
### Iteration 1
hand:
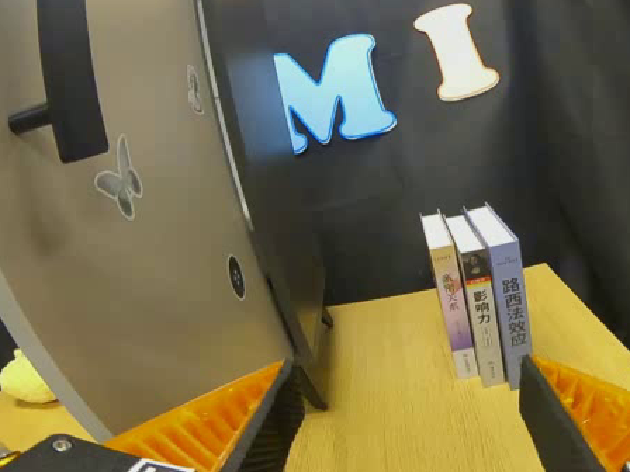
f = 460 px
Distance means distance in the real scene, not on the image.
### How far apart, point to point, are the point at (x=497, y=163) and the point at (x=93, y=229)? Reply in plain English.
~92.5 centimeters


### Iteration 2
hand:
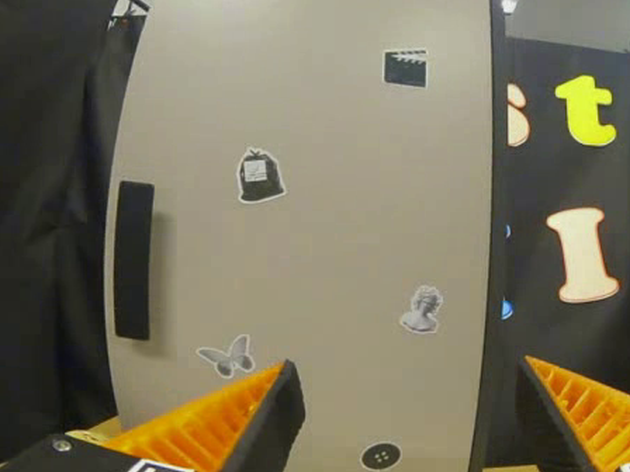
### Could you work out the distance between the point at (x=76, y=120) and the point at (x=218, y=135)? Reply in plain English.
That's roughly 93.7 centimeters.

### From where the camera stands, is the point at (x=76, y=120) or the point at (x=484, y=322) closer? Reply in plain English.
That would be the point at (x=484, y=322).

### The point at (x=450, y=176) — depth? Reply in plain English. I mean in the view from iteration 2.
It's 39.5 centimeters away.

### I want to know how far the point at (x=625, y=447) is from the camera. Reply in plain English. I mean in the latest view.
Around 8.0 centimeters.

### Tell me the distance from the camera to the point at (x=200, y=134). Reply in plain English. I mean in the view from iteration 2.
Somewhere near 38.2 centimeters.

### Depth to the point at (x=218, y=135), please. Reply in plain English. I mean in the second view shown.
It's roughly 38.3 centimeters from the lens.

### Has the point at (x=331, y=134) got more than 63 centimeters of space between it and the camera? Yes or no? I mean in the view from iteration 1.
Yes.

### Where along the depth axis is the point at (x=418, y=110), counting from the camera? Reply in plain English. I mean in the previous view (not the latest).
Roughly 94.1 centimeters from the viewpoint.

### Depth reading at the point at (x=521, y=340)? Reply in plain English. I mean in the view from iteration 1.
Around 46.0 centimeters.

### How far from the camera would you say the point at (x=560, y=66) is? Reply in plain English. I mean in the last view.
Depth: 110.3 centimeters.

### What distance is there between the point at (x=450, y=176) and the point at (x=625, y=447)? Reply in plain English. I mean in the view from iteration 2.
approx 34.3 centimeters

